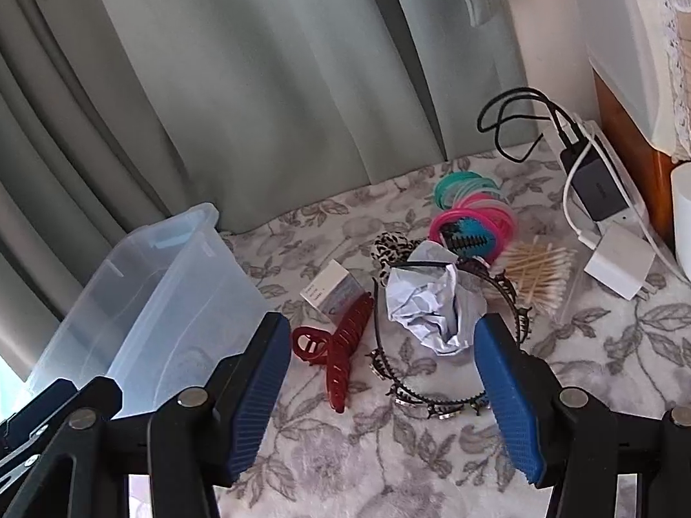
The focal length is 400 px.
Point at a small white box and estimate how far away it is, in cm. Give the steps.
Pixel: (330, 286)
Opposite edges: (316, 309), (350, 273)
Apparent size = √((350 − 316)² + (309 − 273)²) = 50 px
Real size ≈ 4.4 cm
Depth = focal length × real size / apparent size = 400 × 4.4 / 50 = 35.2 cm
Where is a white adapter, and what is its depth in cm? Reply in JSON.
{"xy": [624, 260], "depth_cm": 26.7}
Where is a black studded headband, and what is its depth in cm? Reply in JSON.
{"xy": [434, 402], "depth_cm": 27.3}
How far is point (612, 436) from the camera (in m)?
0.057
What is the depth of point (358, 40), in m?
0.399
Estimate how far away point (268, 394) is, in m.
0.088
